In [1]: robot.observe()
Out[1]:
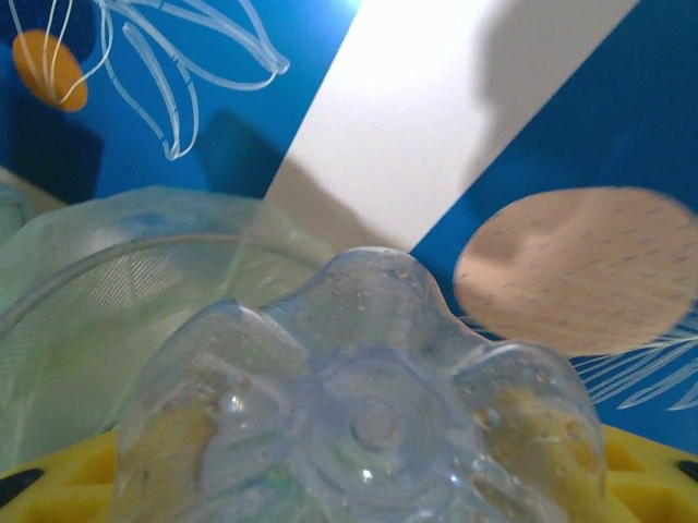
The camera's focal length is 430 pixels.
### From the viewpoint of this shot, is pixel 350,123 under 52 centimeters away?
yep

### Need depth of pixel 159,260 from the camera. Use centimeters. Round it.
approximately 27 centimeters

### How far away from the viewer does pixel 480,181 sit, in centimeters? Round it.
approximately 30 centimeters

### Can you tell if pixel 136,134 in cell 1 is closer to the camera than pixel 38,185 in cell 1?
yep

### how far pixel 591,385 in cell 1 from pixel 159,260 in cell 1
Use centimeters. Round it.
approximately 38 centimeters

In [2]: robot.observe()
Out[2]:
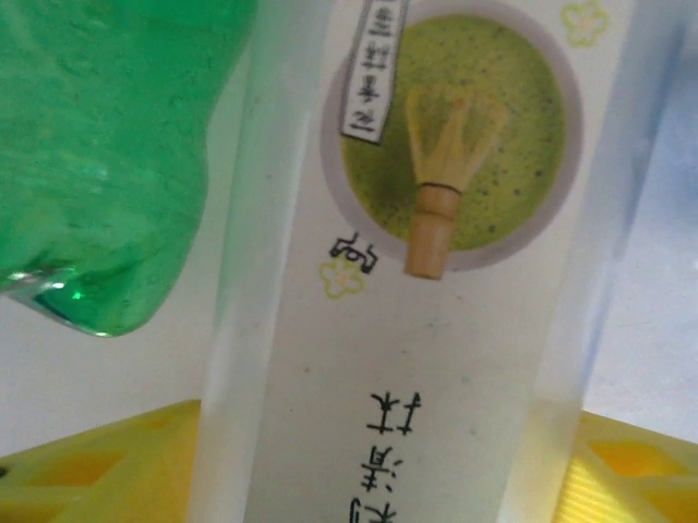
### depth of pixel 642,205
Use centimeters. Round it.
approximately 10 centimeters

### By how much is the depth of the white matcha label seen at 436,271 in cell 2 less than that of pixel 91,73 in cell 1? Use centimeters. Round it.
27 centimeters

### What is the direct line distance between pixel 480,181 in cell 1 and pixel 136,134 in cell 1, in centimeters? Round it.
approximately 27 centimeters

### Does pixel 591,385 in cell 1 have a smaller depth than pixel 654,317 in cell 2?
nope

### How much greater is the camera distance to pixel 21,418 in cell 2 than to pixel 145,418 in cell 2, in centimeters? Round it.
approximately 4 centimeters

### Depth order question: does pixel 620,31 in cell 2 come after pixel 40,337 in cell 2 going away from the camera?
nope

